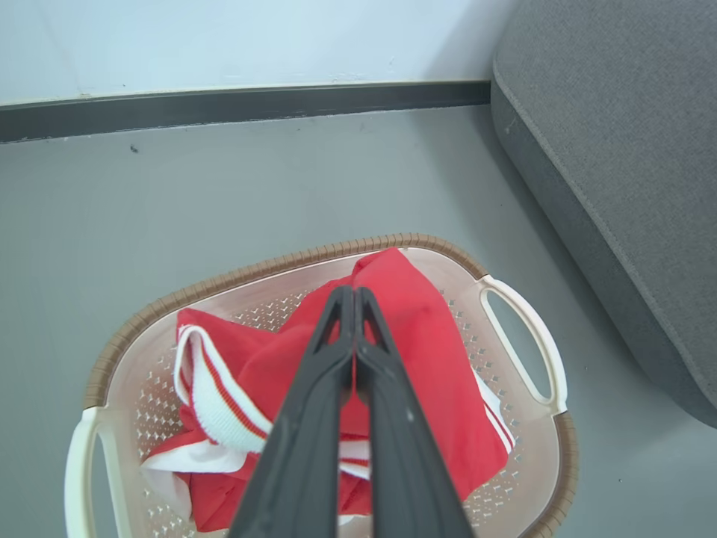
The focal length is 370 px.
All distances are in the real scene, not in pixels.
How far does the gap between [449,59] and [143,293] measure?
1.718 ft

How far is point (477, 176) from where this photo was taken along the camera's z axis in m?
0.558

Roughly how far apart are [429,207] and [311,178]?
0.166 metres

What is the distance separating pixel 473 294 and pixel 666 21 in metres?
0.302

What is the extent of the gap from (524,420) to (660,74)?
33.6 centimetres

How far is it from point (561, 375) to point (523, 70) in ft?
1.258

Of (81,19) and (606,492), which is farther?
(606,492)

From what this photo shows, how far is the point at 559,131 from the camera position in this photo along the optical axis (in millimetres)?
430

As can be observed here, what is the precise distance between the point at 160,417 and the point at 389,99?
1.722 ft

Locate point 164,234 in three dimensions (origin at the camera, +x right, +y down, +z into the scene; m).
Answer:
(-0.217, -0.039, 0.404)

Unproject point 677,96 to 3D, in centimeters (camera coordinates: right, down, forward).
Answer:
(28.6, -15.6, 32.3)

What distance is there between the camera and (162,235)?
0.403 meters

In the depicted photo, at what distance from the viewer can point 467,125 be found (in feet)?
1.984

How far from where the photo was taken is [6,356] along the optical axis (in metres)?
0.316

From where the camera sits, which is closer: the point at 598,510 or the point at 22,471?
the point at 22,471

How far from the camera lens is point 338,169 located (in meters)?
0.503

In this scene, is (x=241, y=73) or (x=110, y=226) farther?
(x=241, y=73)

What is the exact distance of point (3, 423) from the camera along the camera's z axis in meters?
0.293

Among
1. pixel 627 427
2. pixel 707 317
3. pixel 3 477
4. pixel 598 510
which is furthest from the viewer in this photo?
pixel 627 427

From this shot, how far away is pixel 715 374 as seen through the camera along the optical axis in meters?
0.329

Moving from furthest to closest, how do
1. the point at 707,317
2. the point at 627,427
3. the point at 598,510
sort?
the point at 627,427
the point at 598,510
the point at 707,317

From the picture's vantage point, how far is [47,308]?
342mm

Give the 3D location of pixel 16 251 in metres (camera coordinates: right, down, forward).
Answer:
(-0.355, -0.019, 0.359)
